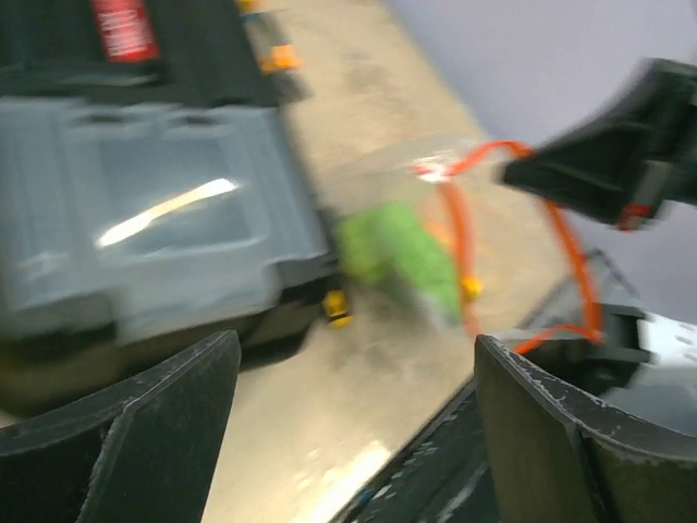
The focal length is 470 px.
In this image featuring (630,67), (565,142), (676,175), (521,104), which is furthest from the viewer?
(521,104)

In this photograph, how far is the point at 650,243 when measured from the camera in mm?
694

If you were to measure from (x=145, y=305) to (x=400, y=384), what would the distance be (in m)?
0.333

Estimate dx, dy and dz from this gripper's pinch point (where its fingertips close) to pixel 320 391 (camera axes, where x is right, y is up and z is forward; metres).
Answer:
(-0.028, -0.100, 0.304)

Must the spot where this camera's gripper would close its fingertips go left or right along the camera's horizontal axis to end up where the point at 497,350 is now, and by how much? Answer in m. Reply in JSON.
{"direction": "right", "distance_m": 0.036}

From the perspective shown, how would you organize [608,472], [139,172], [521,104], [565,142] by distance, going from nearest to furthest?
[608,472], [139,172], [565,142], [521,104]

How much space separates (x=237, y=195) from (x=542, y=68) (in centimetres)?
62.2

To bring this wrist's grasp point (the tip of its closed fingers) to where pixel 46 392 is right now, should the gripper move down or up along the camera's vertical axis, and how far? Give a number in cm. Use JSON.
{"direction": "down", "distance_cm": 3.8}

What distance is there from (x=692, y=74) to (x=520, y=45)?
0.519 meters

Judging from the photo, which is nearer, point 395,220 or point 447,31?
point 395,220

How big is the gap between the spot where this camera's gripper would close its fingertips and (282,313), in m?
0.126

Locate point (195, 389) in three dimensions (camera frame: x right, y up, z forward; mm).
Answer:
(-36, -30, 113)

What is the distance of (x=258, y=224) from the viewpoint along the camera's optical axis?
10.05 inches

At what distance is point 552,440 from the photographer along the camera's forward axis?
0.080m

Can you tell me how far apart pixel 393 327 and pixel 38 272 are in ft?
1.214

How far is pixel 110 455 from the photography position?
0.078m

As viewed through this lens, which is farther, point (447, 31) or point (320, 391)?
point (447, 31)

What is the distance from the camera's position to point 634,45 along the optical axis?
59.8 centimetres

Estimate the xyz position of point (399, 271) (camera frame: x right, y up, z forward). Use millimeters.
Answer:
(44, -9, 403)

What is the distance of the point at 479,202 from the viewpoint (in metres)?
0.670

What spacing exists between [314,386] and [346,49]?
483 mm

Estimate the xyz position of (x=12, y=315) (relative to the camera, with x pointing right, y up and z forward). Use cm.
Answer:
(-13.2, -2.1, 19.2)

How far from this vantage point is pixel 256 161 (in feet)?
0.895

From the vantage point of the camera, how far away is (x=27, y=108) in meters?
0.230

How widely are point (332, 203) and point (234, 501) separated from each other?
32.1cm

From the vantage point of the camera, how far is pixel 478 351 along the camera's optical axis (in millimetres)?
136

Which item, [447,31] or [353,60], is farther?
[447,31]
